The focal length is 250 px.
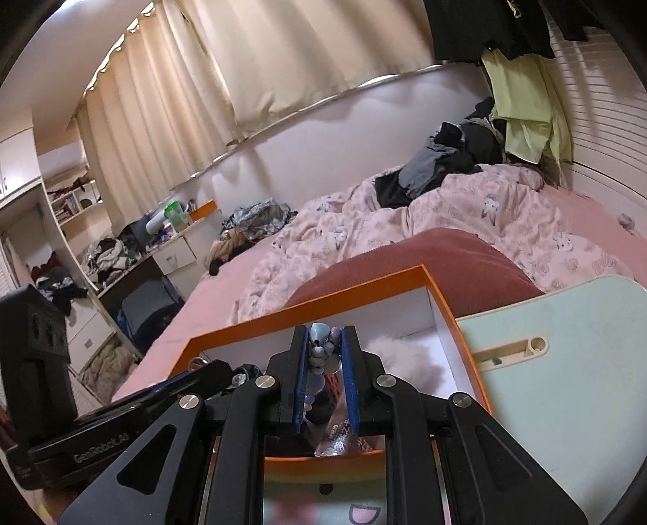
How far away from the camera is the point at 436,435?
6.1 cm

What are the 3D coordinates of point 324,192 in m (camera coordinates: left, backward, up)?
(-0.012, -1.383, 0.456)

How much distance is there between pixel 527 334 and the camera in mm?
145

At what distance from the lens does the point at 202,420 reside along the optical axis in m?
0.061

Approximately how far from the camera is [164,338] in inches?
34.68

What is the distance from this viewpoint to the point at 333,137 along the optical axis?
3.950 ft

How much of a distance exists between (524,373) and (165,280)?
1905 millimetres

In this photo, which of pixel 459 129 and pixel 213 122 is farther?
pixel 213 122

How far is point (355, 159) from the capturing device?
4.084 ft

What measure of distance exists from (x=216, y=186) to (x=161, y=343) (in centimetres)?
107.0

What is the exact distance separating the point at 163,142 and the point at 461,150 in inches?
67.91

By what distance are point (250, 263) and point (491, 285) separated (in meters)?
1.048

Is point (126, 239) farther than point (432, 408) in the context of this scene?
Yes

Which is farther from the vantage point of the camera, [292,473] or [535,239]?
[535,239]

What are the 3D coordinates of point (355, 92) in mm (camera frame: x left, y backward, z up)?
(-174, -1040, 927)

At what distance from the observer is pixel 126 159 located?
1.325 metres

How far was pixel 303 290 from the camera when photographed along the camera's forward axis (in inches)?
13.13
